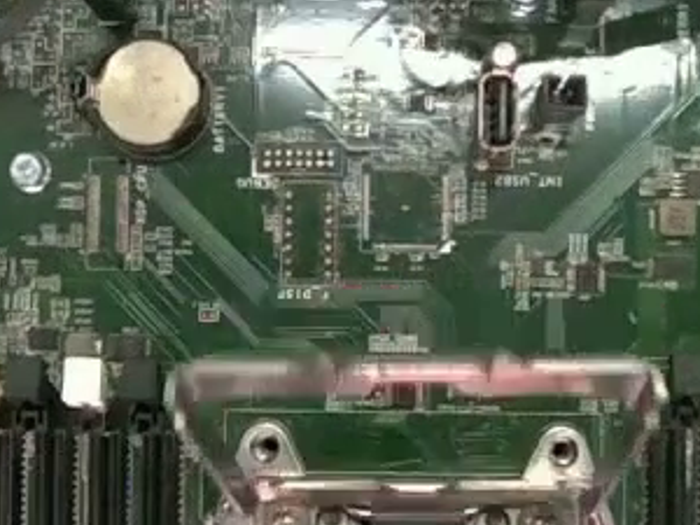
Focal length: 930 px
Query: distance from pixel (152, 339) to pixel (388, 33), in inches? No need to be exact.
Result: roughly 3 in
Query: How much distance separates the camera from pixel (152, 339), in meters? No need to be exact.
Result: roughly 0.18 m
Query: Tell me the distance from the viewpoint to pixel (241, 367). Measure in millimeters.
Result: roughly 178 mm
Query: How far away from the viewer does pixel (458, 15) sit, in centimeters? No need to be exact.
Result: roughly 18 cm
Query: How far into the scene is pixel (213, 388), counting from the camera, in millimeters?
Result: roughly 177 mm
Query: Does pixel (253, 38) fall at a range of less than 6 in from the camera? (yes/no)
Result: no
